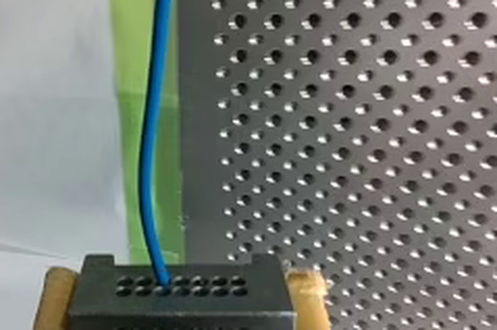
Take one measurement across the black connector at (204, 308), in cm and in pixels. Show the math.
True size ~ 4.1 cm
Edges: (69, 308), (292, 308)
Size in pixels = 292 - 69 = 223 px
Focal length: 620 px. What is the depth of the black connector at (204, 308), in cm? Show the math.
Distance = focal length * true size / size in pixels = 620 * 4.1 / 223 = 11.4 cm
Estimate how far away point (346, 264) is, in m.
0.423
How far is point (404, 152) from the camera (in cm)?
36.4
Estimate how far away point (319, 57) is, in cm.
34.6
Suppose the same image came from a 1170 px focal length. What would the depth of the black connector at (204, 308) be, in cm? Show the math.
Distance = focal length * true size / size in pixels = 1170 * 4.1 / 223 = 21.5 cm
